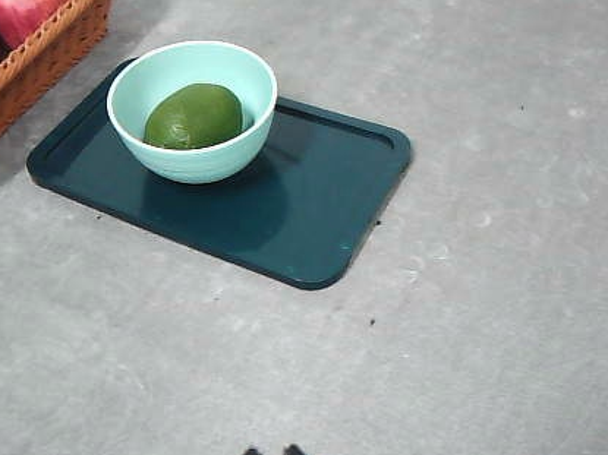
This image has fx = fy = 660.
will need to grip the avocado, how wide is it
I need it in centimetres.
6.6
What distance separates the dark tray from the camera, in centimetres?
48.2
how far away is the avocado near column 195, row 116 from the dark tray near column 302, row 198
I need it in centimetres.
9.5
